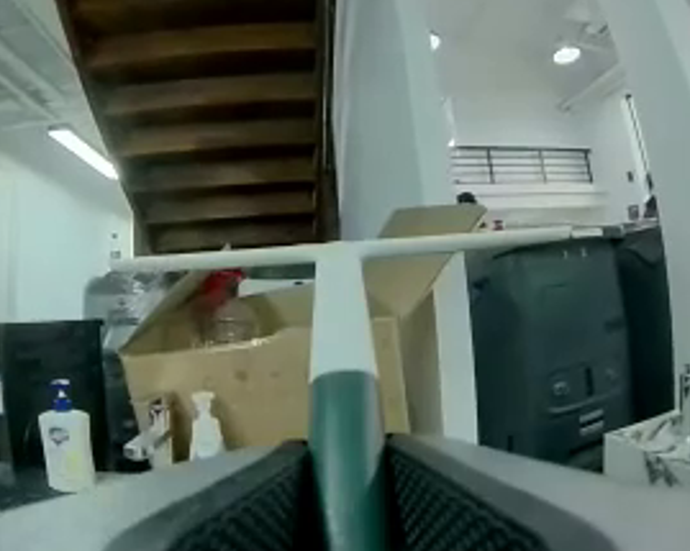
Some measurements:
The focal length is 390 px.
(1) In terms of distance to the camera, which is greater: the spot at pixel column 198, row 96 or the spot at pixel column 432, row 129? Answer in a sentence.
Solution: The spot at pixel column 198, row 96 is further.
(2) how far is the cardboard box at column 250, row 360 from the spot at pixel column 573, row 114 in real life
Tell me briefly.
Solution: About 753.1 centimetres apart.
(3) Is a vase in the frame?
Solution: No
